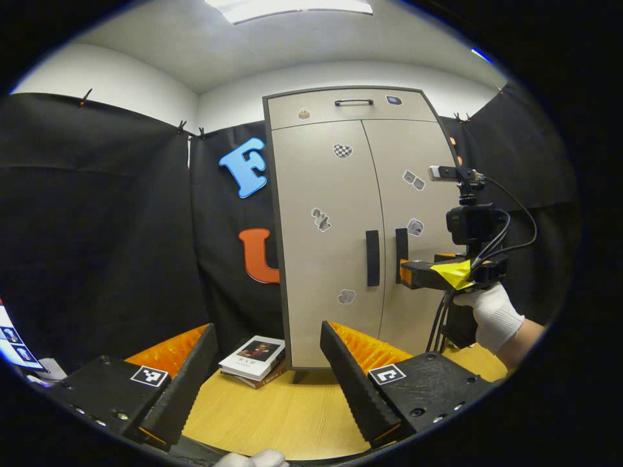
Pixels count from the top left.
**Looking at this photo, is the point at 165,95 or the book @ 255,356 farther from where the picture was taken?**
the point at 165,95

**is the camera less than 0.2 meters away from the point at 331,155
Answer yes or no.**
no

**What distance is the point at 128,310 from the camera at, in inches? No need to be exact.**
20 inches

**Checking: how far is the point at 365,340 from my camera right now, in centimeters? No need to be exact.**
11 centimeters

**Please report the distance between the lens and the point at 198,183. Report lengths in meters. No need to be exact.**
0.96 meters

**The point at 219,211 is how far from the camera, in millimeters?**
989 millimeters

